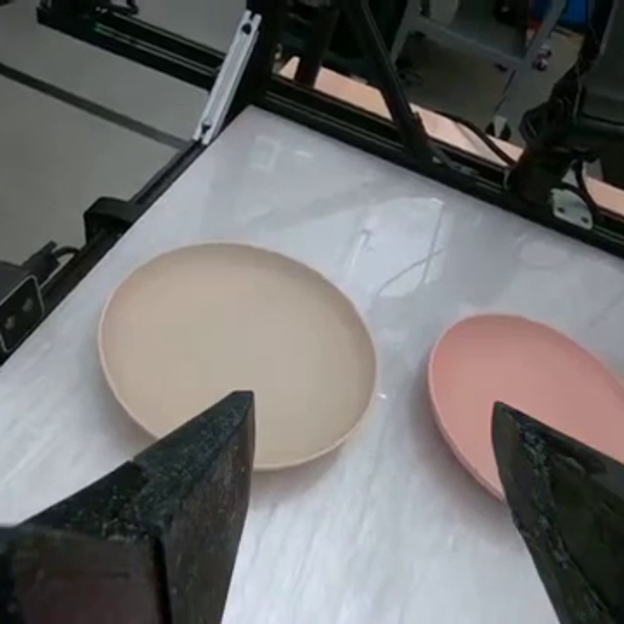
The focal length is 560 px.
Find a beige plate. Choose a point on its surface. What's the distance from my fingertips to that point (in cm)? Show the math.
Where the fingertips would meet: at (366, 411), depth ≈ 10.9 cm
Beige plate: at (226, 319), depth ≈ 42.8 cm
Forward = object depth - fingertip depth = 42.8 - 10.9 = 31.9 cm
Right of the fingertips ≈ -7.6 cm
Down from the fingertips ≈ -1.5 cm
Total distance = sqrt(forward^2 + right^2 + down^2) = sqrt(31.9^2 + (-7.6)^2 + (-1.5)^2) = 32.8 cm
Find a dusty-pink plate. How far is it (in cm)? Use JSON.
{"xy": [507, 361], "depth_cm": 48.2}
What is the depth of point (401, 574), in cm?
34.3
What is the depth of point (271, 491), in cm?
35.6
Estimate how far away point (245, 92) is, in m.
0.65
